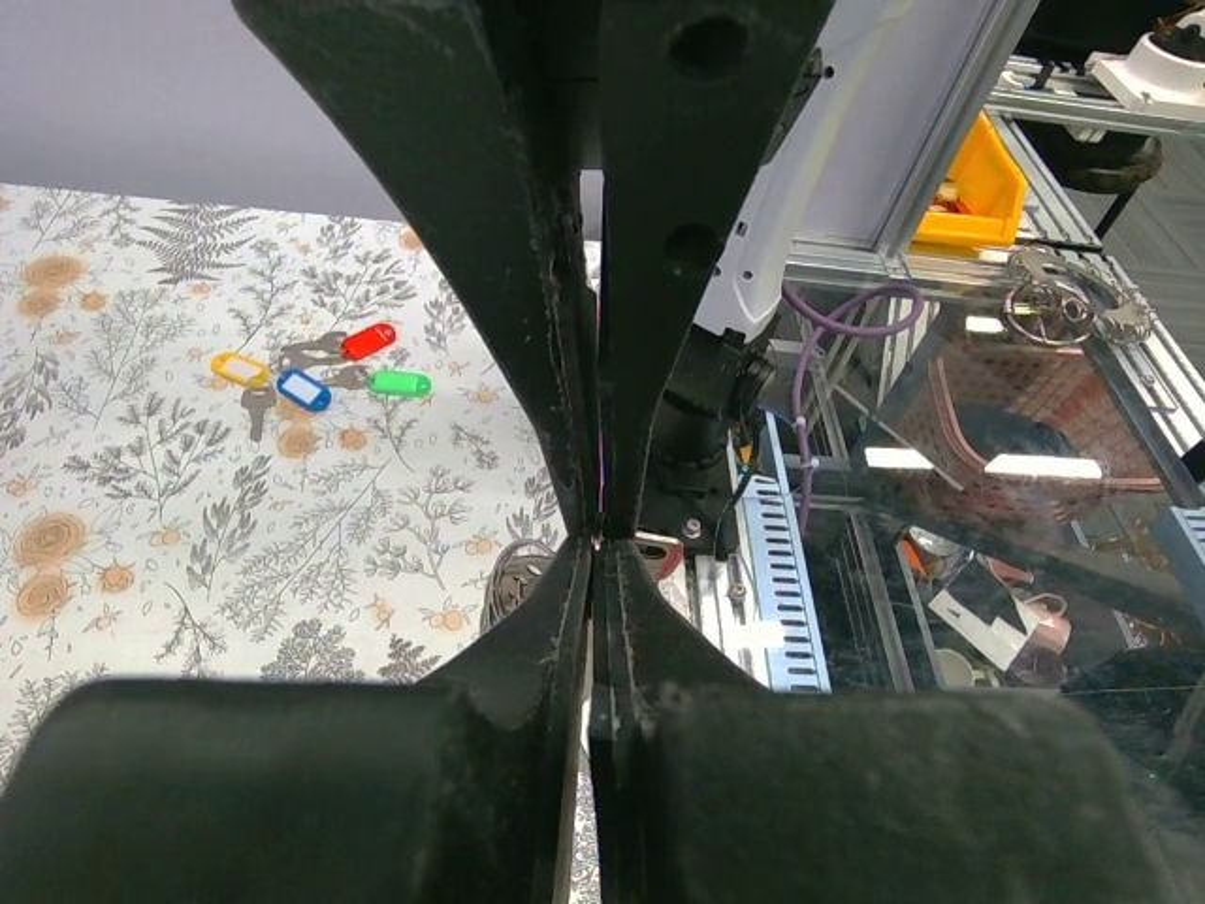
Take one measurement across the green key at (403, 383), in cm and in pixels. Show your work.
Physical span: about 4.7 cm
Opposite edges: (369, 381), (430, 386)
Span in the image = sqrt((430 - 369)^2 + (386 - 381)^2) = 61 px
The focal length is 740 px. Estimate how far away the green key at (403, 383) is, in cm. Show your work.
Depth = focal length * physical span / span in the image = 740 * 4.7 / 61 = 57.0 cm
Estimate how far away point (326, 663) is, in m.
0.437
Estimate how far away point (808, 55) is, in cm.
6.7
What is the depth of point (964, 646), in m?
0.503
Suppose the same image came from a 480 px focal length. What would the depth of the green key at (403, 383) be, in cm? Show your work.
Depth = focal length * physical span / span in the image = 480 * 4.7 / 61 = 37.0 cm
